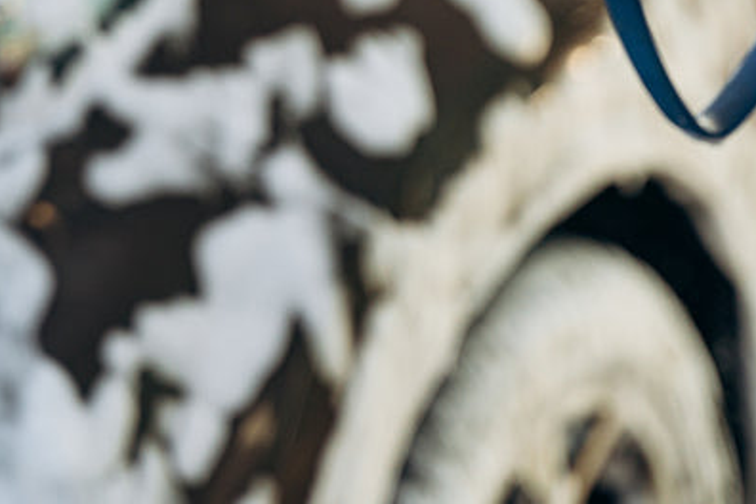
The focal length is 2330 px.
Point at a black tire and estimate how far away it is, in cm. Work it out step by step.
Pixel: (579, 394)
Edges: (419, 432), (713, 367)
Span in the image = √((713 - 419)² + (432 - 367)²) = 301 px
Physical span ≈ 40.0 cm
Distance from the camera = focal length × physical span / span in the image = 2330 × 40.0 / 301 = 309.6 cm
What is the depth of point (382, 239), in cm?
270.4
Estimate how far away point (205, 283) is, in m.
2.521
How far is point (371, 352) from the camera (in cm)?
266.2
